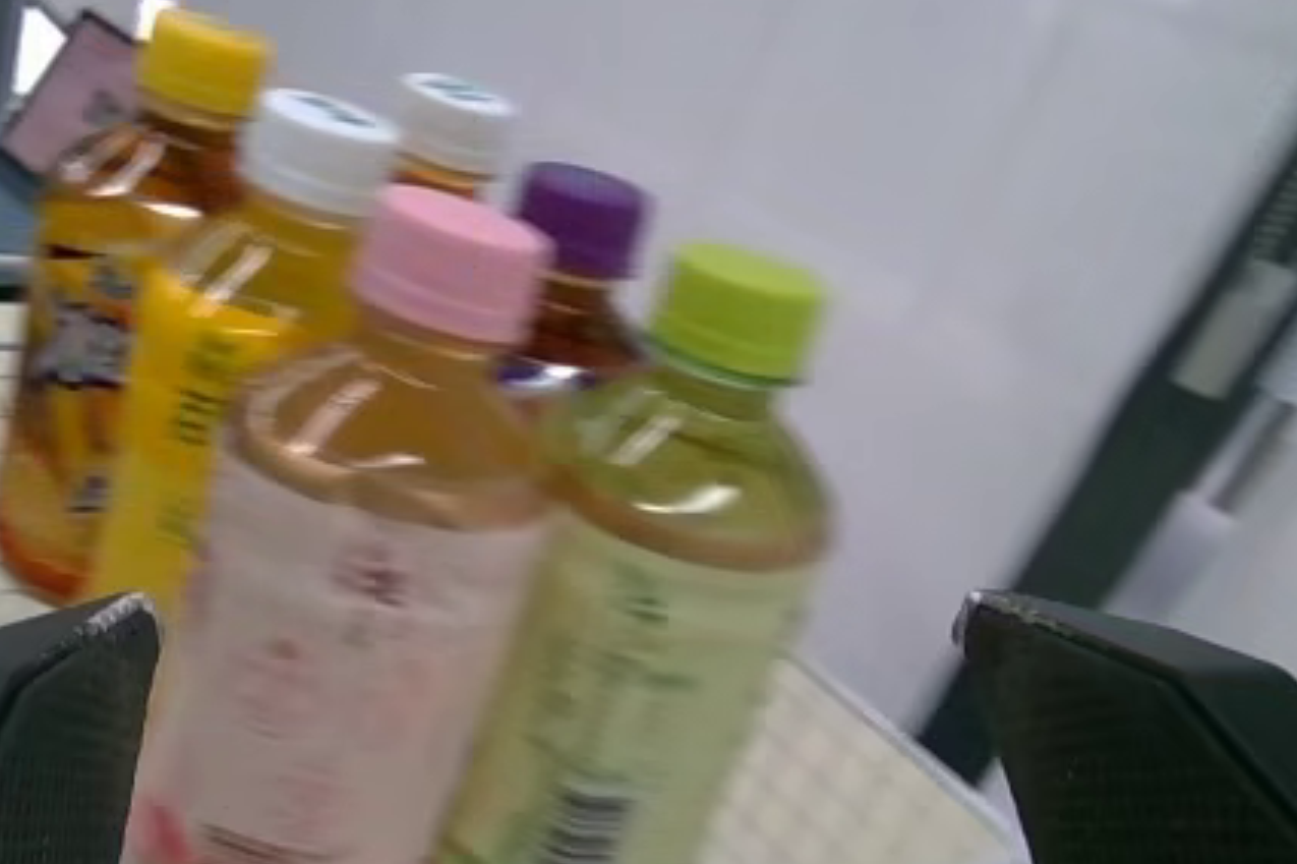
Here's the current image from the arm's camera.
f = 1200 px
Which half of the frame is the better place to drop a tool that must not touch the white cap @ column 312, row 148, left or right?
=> right
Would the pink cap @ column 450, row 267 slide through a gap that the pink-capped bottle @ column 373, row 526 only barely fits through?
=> yes
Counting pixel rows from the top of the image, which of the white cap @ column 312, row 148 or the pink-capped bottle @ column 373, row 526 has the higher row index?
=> the pink-capped bottle
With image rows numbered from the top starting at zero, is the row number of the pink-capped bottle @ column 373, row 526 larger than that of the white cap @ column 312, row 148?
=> yes
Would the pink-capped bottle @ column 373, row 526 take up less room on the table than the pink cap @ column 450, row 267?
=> no
